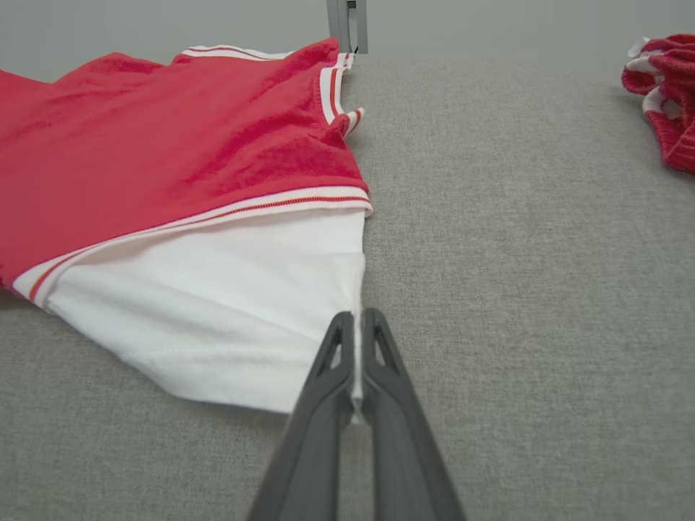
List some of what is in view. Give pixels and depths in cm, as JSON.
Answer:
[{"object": "garment", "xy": [106, 159], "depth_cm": 22.8}]

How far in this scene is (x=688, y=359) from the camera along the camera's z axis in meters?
0.13

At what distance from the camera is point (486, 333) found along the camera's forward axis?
0.14m

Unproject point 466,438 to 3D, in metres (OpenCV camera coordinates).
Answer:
(0.039, 0.059, 0.113)

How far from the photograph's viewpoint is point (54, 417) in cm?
12.8

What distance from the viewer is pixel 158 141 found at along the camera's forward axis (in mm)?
240

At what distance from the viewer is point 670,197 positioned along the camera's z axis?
18.5 centimetres

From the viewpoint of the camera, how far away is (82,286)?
0.15m

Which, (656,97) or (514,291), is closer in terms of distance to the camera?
(514,291)

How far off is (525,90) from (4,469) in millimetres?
376

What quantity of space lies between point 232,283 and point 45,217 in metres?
0.12

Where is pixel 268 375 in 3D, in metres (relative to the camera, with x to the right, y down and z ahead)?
(-0.027, 0.040, 0.121)

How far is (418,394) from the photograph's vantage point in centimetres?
12.3

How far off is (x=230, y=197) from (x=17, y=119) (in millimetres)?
220

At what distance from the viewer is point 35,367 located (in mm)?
141

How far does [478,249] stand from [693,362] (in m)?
0.09

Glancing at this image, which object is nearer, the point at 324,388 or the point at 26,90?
the point at 324,388

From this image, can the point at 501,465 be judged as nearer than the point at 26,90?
Yes
